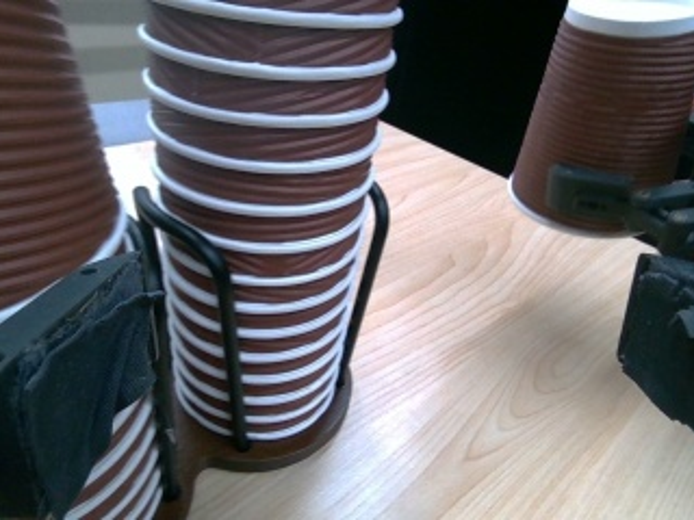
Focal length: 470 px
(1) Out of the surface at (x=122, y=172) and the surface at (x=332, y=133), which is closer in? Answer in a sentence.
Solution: I'd say the surface at (x=332, y=133).
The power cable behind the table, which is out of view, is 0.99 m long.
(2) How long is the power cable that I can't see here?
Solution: The power cable is 0.99 m long.
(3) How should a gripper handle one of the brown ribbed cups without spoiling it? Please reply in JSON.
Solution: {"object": "brown ribbed cup", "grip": "gentle, around the sides", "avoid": "squeezing hard enough to crush the wall"}
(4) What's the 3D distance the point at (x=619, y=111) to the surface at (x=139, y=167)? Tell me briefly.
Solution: Just about 418 millimeters.
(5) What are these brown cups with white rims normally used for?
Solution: Serving hot drinks
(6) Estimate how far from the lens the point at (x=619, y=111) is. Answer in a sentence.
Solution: Its depth is about 233 millimeters.
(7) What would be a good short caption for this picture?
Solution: Stacked brown cups in a holder
